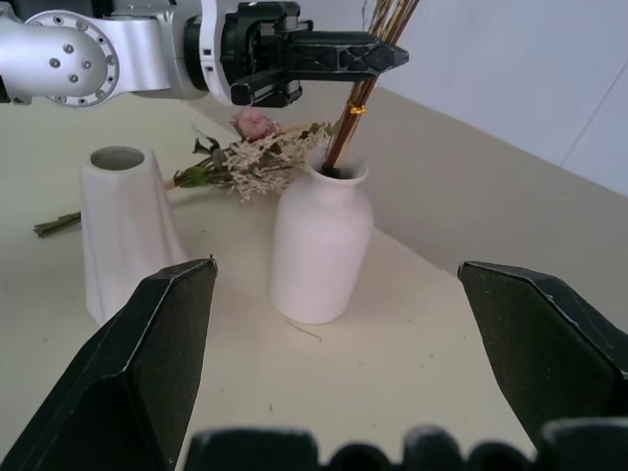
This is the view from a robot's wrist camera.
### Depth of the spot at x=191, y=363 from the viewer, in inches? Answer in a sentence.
The estimated depth of the spot at x=191, y=363 from the camera is 3.2 in.

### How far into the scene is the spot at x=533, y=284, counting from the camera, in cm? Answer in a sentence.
The depth of the spot at x=533, y=284 is 7.5 cm.

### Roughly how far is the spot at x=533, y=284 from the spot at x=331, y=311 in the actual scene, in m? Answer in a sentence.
The real-world distance between the spot at x=533, y=284 and the spot at x=331, y=311 is approximately 0.271 m.

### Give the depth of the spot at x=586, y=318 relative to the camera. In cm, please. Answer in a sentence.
The spot at x=586, y=318 sits 6.7 cm from the camera.

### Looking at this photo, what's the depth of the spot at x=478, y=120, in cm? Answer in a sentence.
Seen from the camera, the spot at x=478, y=120 lies at a depth of 72.8 cm.

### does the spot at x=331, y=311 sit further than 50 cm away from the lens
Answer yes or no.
no

